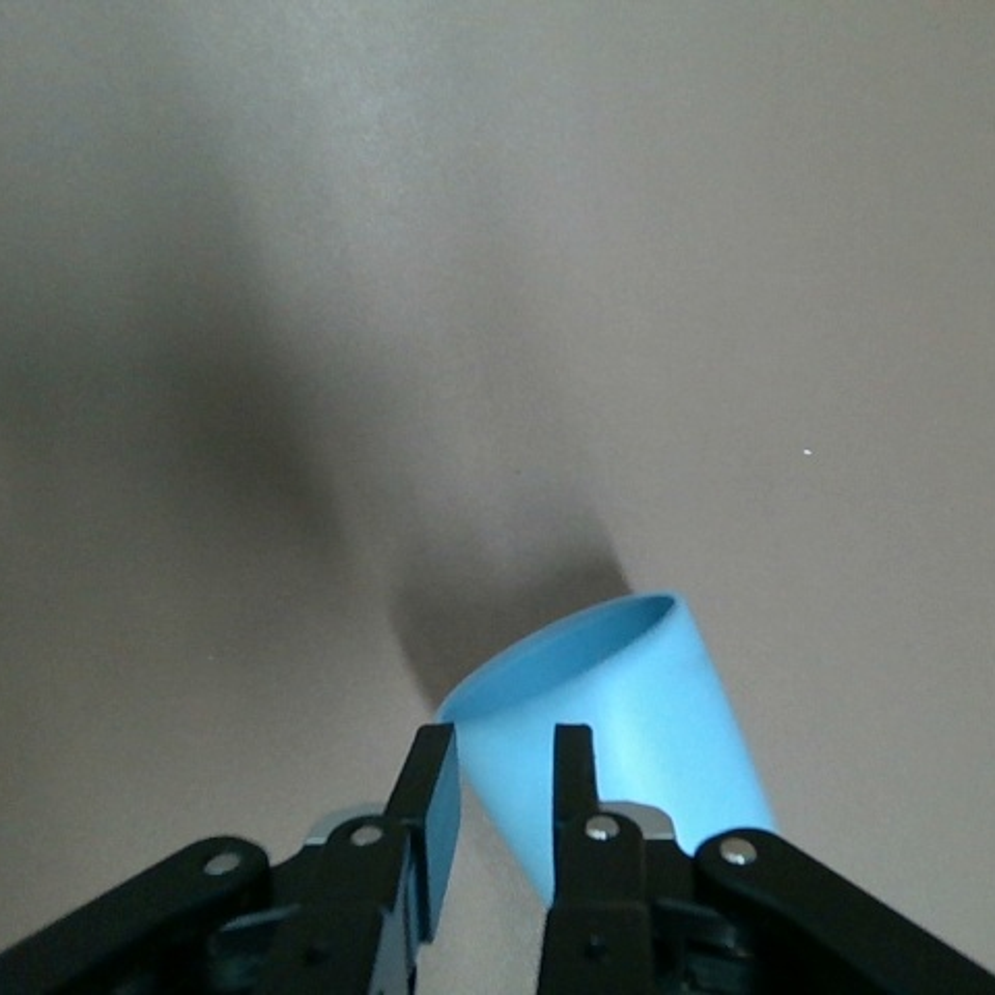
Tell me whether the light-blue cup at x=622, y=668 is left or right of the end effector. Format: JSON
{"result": "right"}
